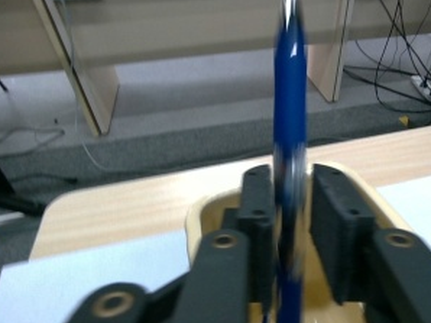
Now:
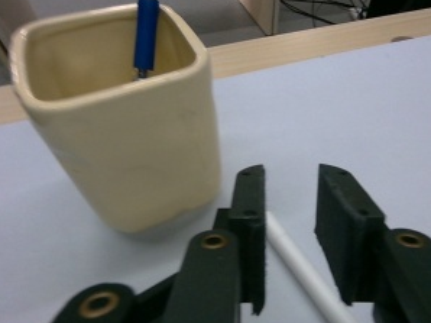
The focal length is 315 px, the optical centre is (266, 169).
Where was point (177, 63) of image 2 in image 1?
hidden
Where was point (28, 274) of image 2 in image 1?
out of view
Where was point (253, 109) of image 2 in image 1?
hidden
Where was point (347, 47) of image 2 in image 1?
out of view
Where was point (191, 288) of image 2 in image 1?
on the gripper
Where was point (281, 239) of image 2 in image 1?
out of view
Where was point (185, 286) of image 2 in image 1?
on the gripper
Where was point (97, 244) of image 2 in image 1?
out of view
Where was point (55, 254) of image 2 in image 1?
out of view
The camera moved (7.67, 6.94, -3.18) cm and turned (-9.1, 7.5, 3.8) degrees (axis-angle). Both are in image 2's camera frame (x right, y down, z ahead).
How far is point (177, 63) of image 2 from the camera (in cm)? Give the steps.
Match in image 1: hidden, so can't triangulate
Depth by eye ≈ 18.9 cm
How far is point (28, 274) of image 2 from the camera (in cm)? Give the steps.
Match in image 1: out of view, so can't triangulate
Depth by eye ≈ 19.1 cm
